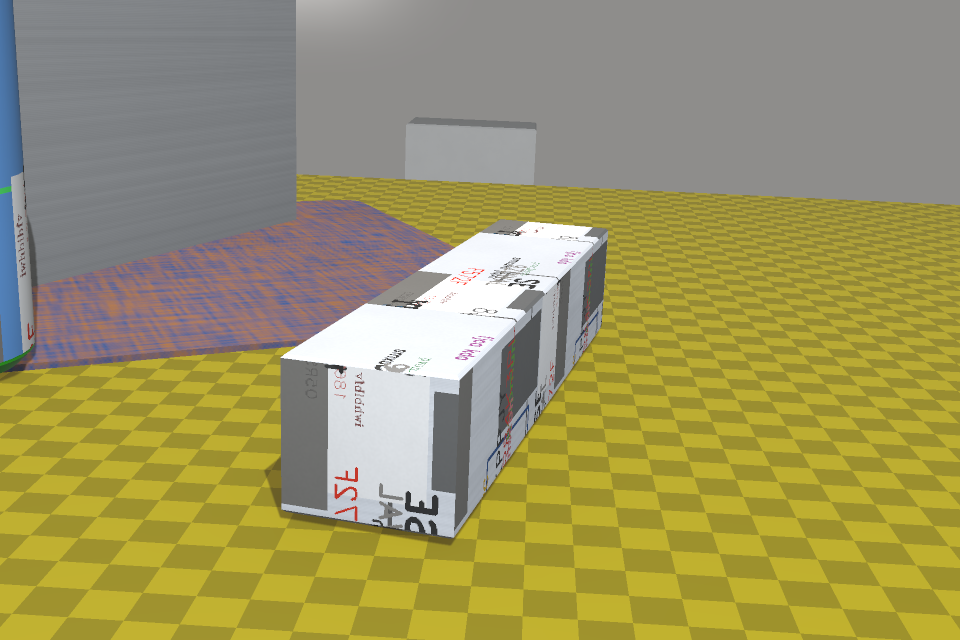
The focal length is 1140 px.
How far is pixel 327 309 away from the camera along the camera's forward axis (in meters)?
0.43

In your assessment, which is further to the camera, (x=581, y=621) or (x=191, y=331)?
(x=191, y=331)

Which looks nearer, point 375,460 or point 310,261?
point 375,460

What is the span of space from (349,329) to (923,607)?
139 millimetres

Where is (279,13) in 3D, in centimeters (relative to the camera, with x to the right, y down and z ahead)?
(-10.0, -15.3, 56.9)

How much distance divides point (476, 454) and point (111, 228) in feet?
0.92

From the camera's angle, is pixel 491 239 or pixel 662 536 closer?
pixel 662 536

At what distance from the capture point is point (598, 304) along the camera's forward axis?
0.41 metres

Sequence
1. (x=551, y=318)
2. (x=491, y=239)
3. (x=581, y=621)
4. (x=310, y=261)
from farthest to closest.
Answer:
(x=310, y=261) → (x=491, y=239) → (x=551, y=318) → (x=581, y=621)

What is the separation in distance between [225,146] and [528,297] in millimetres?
285

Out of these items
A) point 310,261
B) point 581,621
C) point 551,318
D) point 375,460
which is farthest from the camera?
point 310,261

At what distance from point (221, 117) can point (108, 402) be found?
24.2 cm

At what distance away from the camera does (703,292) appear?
493 mm

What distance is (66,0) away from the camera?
0.44m

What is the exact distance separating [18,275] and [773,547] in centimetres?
23.2

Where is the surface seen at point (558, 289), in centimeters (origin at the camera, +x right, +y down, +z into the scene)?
(2.3, -0.9, 33.2)

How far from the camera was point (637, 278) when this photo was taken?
1.686ft

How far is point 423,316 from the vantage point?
283mm

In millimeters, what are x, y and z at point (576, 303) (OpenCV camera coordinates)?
(31, -5, 364)

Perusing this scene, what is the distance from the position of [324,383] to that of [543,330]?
8.8 centimetres

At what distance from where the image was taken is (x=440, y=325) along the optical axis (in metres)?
0.28

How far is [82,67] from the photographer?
0.46 metres

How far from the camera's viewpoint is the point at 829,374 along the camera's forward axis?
38.4 centimetres
